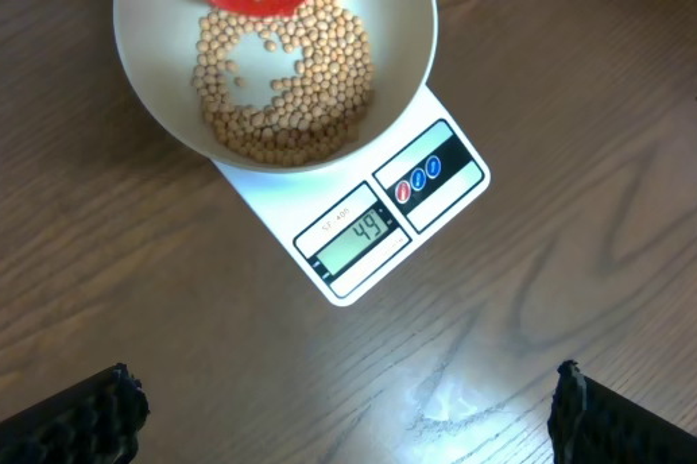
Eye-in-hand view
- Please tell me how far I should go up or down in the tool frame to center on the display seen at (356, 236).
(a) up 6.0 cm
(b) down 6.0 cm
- (b)
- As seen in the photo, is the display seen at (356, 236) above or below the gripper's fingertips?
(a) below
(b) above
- (b)
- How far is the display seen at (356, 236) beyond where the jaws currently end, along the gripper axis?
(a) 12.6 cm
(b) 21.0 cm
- (b)
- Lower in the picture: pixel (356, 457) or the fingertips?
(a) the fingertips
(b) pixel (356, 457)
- (b)
